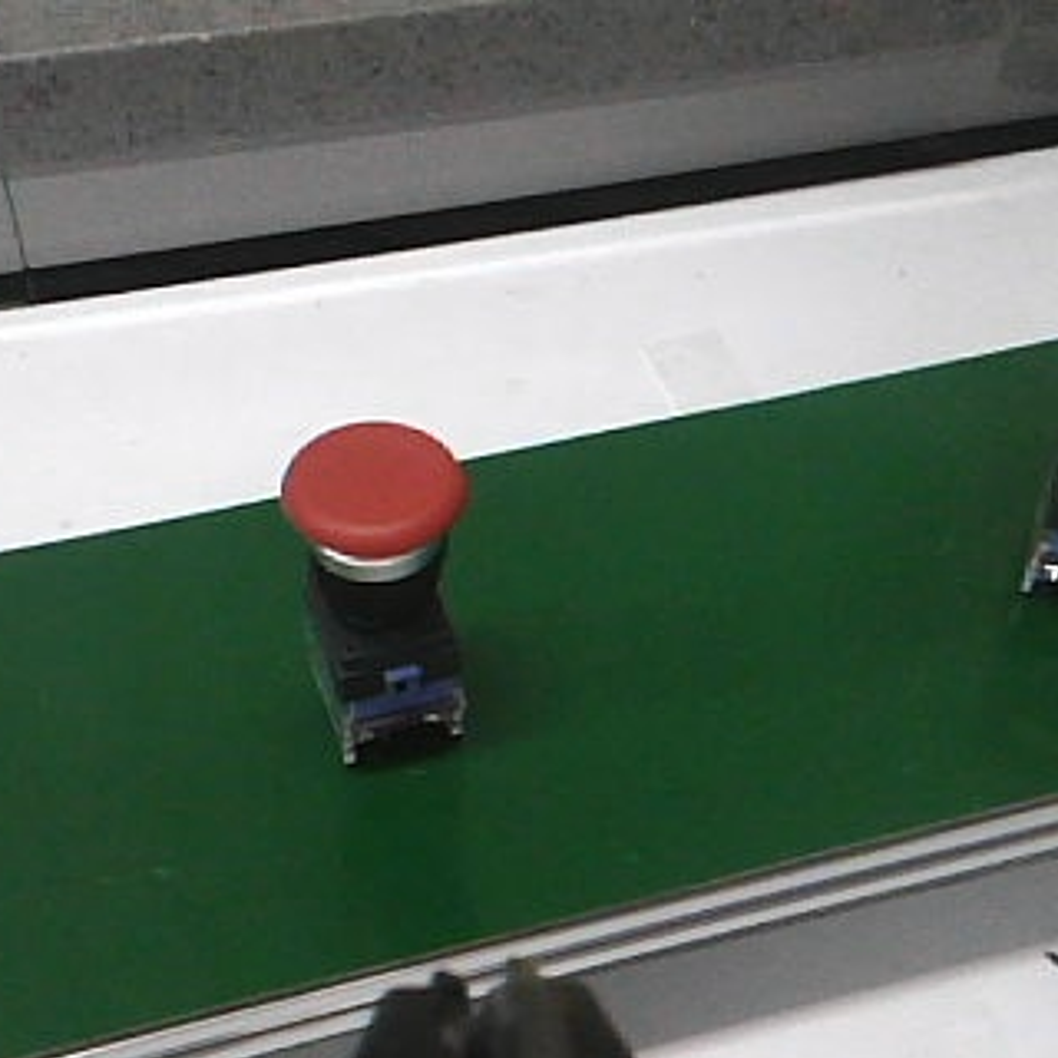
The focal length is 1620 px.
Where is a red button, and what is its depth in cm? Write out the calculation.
Pixel: (381, 487)
Edges: (282, 489), (467, 489)
Apparent size = 467 - 282 = 185 px
Actual size ≈ 3.7 cm
Distance from the camera = focal length * actual size / apparent size = 1620 * 3.7 / 185 = 32.4 cm
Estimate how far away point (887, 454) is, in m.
0.442
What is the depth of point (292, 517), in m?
0.318
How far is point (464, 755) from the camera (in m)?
0.378
